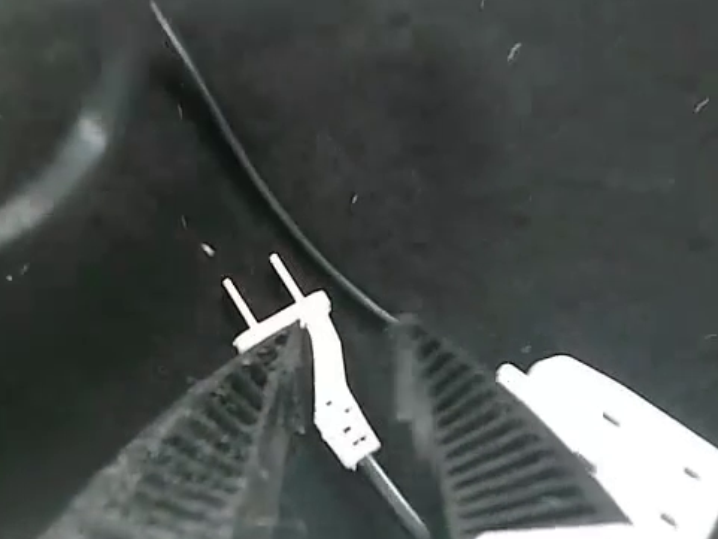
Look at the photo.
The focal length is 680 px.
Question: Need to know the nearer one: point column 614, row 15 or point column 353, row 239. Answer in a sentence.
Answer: I'd say point column 353, row 239.

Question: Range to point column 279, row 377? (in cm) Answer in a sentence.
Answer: Point column 279, row 377 sits about 11.5 cm away.

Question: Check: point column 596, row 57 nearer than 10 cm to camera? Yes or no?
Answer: no

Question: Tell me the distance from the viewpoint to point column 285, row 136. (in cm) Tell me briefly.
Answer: Around 18.2 cm.

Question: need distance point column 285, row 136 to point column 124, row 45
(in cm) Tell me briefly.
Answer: About 4.9 cm.

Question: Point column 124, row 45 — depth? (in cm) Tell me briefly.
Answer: Approximately 18.1 cm.

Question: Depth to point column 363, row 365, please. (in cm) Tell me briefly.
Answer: 17.0 cm.

